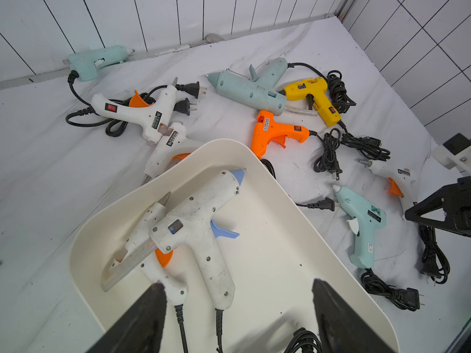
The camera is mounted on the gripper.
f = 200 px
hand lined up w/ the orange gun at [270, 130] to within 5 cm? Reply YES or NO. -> NO
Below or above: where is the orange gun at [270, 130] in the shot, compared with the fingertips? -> above
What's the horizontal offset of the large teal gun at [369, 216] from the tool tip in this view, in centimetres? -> right by 24.4 cm
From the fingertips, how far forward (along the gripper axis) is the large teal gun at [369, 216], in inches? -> approximately 8.8 in
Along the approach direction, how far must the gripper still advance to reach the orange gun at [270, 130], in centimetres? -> approximately 30.8 cm
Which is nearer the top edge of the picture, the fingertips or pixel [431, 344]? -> the fingertips
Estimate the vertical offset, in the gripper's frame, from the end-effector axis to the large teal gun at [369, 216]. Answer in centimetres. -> down by 13.1 cm
